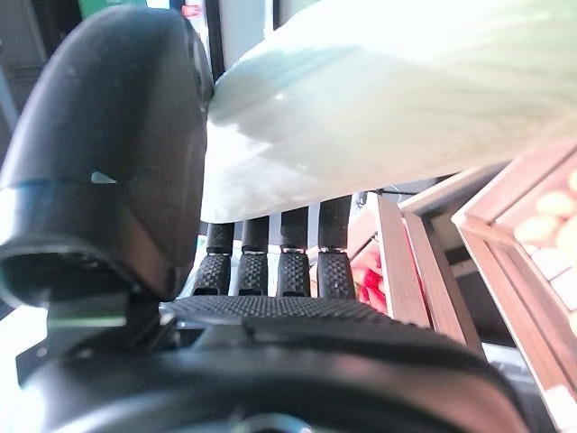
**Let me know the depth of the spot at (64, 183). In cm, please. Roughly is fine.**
approx. 5 cm

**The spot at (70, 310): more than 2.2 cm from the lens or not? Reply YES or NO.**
YES

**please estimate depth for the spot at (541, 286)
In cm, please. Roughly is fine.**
approx. 42 cm

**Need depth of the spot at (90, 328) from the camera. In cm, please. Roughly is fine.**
approx. 5 cm

